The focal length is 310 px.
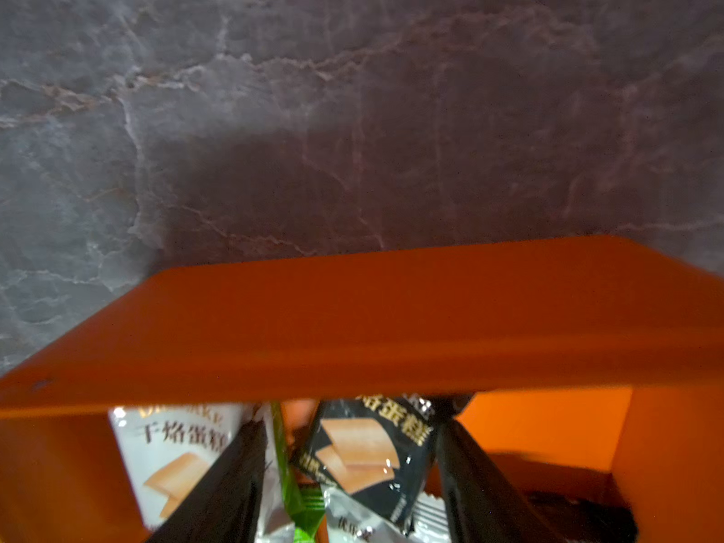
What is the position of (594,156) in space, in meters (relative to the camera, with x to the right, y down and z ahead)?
(0.071, -0.033, 0.096)

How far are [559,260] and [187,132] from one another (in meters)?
0.117

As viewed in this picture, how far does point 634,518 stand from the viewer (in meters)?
0.125

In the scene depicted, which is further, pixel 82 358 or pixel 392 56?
pixel 392 56

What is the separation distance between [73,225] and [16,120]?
33mm

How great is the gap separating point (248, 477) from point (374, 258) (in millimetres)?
67

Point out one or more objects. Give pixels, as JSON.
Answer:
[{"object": "box", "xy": [387, 330]}]

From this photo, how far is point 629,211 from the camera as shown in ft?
0.336

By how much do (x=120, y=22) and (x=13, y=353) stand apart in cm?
13.1

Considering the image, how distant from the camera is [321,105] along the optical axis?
0.091m

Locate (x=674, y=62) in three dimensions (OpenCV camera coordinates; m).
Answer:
(0.086, -0.054, 0.088)

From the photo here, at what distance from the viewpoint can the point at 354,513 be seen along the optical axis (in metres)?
0.123

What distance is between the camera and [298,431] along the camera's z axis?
0.123 m

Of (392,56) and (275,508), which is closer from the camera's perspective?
(392,56)

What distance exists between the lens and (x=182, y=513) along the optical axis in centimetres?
5.9

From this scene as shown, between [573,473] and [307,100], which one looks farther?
[573,473]

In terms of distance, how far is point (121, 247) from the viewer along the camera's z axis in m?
0.106

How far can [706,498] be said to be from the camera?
0.093 meters
